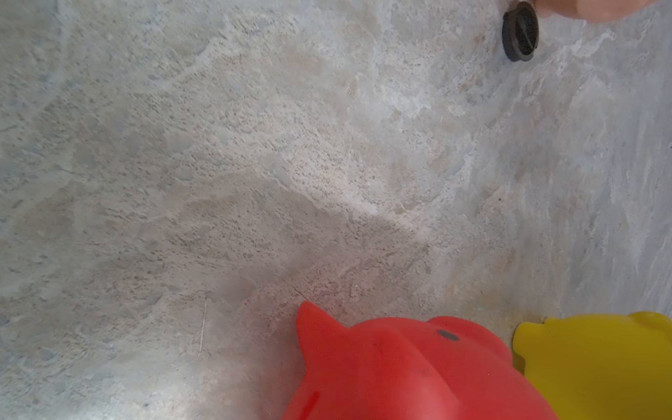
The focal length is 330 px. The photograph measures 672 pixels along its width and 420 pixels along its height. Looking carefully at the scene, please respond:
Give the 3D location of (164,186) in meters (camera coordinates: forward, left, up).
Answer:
(0.118, 0.066, 0.008)

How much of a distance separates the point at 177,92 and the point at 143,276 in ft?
0.220

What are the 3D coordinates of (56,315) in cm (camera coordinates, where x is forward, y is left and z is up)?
(9.4, 9.5, -3.3)

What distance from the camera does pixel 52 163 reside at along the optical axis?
3.76 inches

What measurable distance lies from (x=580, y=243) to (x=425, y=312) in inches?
8.74

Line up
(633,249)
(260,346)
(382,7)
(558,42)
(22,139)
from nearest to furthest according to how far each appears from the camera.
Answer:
(22,139)
(260,346)
(382,7)
(558,42)
(633,249)

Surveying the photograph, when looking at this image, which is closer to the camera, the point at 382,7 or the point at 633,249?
the point at 382,7

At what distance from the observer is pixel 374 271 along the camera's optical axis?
189 millimetres

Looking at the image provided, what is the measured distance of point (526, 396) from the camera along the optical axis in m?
0.117

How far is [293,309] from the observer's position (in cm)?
15.5

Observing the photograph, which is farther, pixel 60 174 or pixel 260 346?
pixel 260 346

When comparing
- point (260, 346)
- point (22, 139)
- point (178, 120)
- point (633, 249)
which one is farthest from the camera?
point (633, 249)

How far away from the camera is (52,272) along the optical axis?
0.094 m

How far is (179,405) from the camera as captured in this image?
0.119m

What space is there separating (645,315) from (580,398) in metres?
0.073

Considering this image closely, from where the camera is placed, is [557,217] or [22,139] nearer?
[22,139]

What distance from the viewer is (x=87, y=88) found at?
10.3 cm

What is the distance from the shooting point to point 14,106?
0.090 metres

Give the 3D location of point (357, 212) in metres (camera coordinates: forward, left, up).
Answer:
(0.181, -0.010, -0.002)

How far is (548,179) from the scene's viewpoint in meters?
0.313

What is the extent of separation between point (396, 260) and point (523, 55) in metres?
0.167

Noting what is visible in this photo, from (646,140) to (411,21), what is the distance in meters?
0.388

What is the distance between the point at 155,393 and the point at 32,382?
0.042 m
